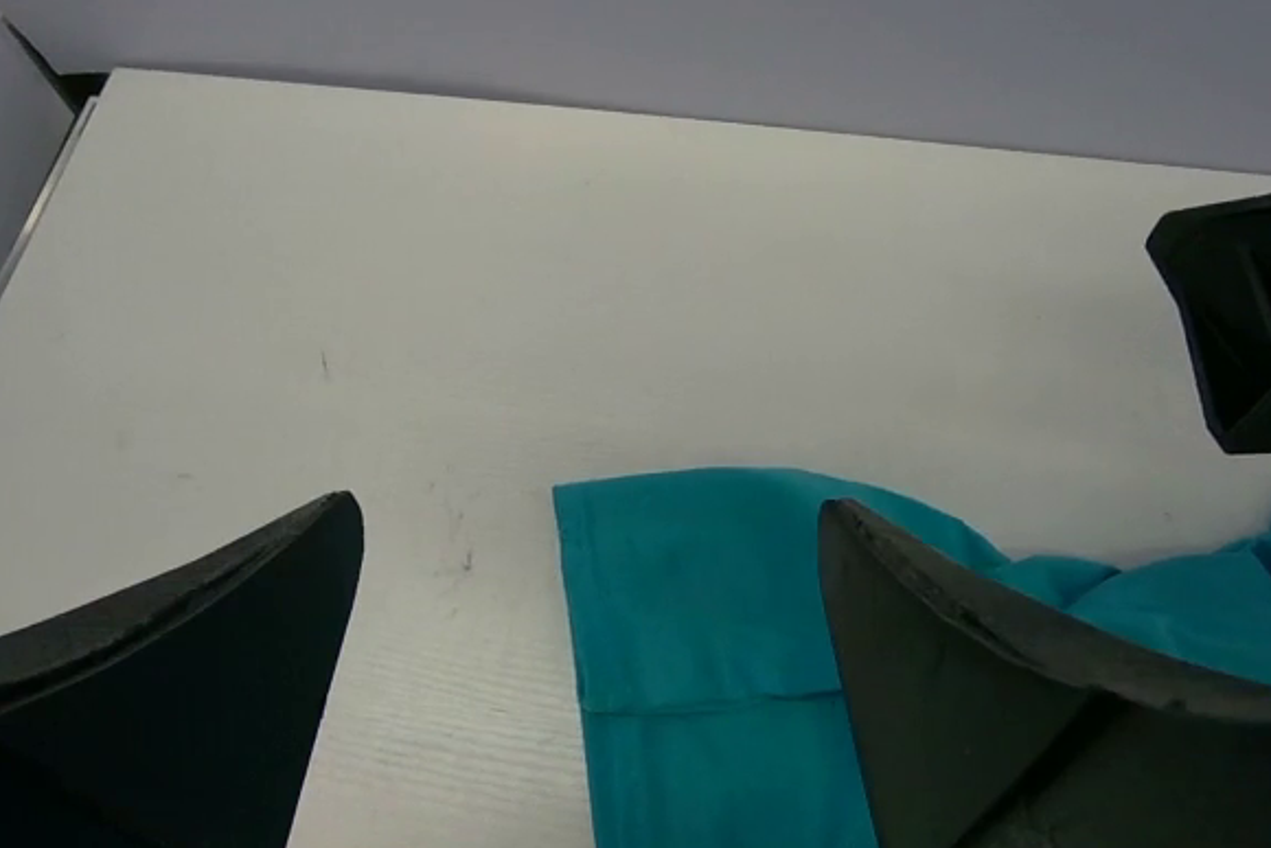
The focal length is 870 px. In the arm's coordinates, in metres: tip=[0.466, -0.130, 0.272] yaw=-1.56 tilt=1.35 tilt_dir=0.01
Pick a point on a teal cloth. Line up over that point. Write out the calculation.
Teal cloth: pixel (728, 807)
Spot straight below the gripper: (611, 708)
Offset right in the picture ≈ 0.050 m
Offset up in the picture ≈ -0.039 m
Picture right, in the arm's axes = (cos(yaw), sin(yaw)) = (cos(-1.56), sin(-1.56)) = (0.011, -1.000)
Picture up, in the arm's axes = (-sin(yaw), cos(yaw)) = (1.000, 0.011)
Move = offset right × picture right + offset up × picture up = 0.050 × (0.011, -1.000) + (-0.039) × (1.000, 0.011) = (-0.038, -0.050) m
Goal = tip + move = (0.466, -0.130) + (-0.038, -0.050) = (0.428, -0.180) m
Distance to move = √((-0.038)² + (-0.050)²) = 0.063 m
Lined up to begin with (within 0.02 m)? 0.063 ≥ 0.02, so no
